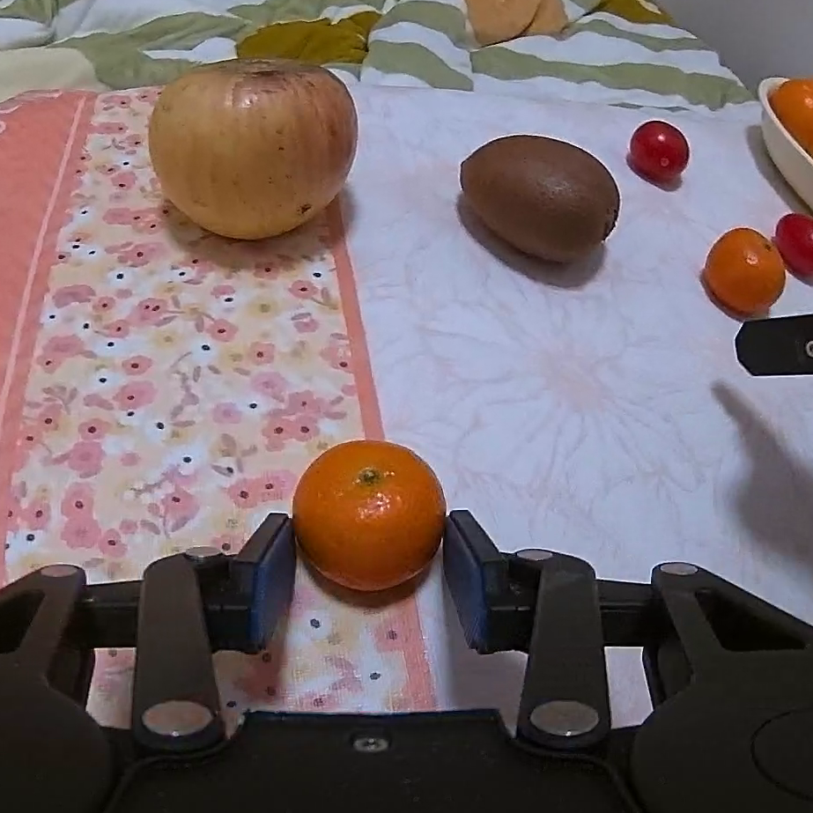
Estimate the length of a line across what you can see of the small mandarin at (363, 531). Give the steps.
True span ~ 3.7 cm
Edges: (352, 591), (382, 440)
Apparent span = sqrt((382 - 352)**2 + (591 - 440)**2) = 154 px
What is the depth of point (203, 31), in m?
0.678
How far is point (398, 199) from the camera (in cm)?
25.9
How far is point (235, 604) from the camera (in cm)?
10.3
